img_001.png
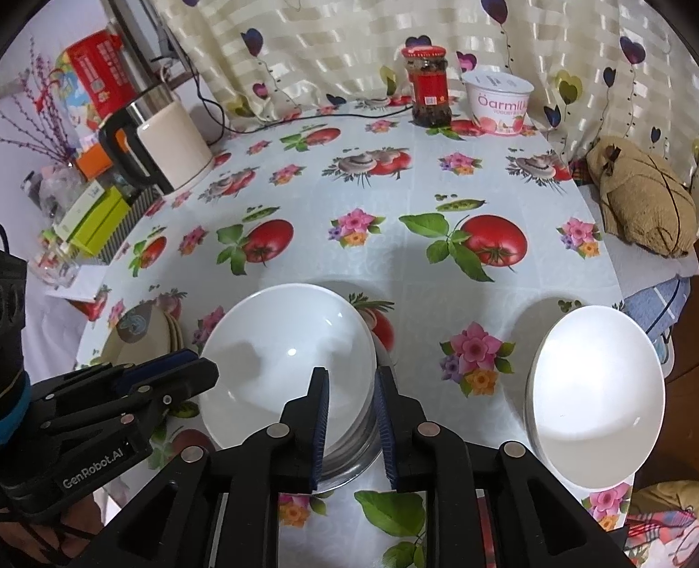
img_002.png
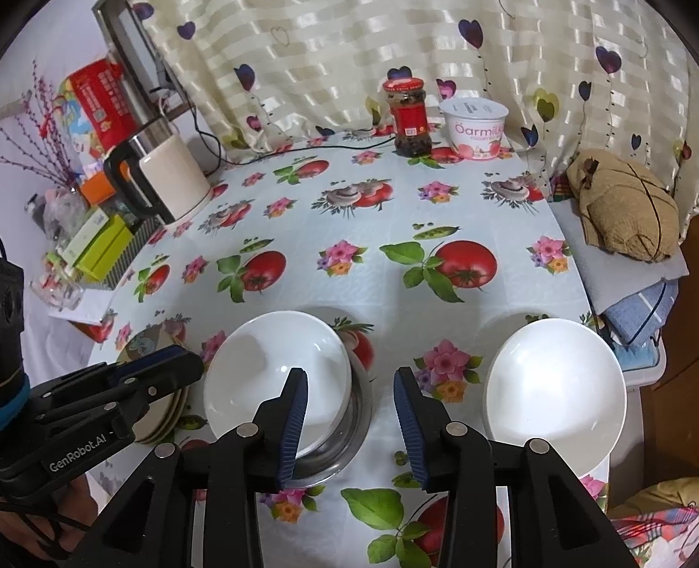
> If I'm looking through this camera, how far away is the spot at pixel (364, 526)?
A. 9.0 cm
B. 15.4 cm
B. 15.4 cm
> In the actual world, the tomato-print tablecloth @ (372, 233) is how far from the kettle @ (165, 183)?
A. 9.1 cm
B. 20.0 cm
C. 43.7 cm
C. 43.7 cm
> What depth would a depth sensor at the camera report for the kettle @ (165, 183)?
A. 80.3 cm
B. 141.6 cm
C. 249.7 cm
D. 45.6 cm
D. 45.6 cm
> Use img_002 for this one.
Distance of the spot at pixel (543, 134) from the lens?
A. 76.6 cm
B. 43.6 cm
B. 43.6 cm
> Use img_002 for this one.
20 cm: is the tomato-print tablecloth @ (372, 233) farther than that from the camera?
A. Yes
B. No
A. Yes
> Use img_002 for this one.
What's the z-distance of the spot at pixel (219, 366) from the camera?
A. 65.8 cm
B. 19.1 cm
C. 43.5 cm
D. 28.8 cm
B. 19.1 cm
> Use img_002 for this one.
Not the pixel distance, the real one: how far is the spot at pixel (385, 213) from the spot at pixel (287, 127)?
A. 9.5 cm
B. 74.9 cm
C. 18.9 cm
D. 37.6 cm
D. 37.6 cm
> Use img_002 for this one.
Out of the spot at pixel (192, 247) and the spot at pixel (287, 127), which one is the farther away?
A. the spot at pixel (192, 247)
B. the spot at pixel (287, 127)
B. the spot at pixel (287, 127)
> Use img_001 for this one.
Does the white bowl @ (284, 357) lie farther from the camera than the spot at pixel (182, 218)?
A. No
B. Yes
A. No
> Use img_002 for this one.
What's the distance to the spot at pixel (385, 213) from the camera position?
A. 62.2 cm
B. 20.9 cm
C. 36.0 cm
C. 36.0 cm
